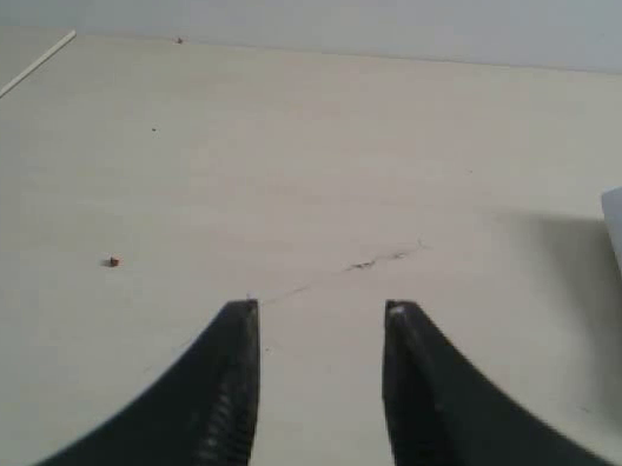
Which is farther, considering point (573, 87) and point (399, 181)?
point (573, 87)

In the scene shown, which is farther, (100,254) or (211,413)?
(100,254)

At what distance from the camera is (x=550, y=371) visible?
1.065 feet

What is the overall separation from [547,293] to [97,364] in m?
0.271

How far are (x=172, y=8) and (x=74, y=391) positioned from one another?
1.558 feet

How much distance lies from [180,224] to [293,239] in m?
0.082

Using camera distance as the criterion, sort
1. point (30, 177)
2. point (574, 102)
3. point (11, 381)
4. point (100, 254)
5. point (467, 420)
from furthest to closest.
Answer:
point (574, 102), point (30, 177), point (100, 254), point (11, 381), point (467, 420)

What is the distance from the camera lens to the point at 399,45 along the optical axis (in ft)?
2.111

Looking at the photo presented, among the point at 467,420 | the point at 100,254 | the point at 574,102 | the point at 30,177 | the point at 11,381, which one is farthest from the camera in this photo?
the point at 574,102

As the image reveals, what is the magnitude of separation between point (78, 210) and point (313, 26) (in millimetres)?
349

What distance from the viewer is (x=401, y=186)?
1.508 ft

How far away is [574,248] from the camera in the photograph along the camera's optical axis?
0.405 meters

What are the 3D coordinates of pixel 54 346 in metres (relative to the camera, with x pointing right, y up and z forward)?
(-0.142, -0.063, 0.334)

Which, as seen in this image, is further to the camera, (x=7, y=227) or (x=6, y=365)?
(x=7, y=227)

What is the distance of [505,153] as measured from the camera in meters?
0.501

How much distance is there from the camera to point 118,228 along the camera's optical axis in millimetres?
411

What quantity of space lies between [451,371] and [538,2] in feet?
1.992

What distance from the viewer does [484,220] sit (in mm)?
428

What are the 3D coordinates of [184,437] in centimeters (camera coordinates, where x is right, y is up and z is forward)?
(-1.6, -2.5, 7.4)

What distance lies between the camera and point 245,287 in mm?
370

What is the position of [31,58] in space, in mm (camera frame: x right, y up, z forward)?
(-302, 189, 624)

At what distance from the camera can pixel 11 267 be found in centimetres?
38.0

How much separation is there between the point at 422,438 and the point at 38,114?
0.527 metres
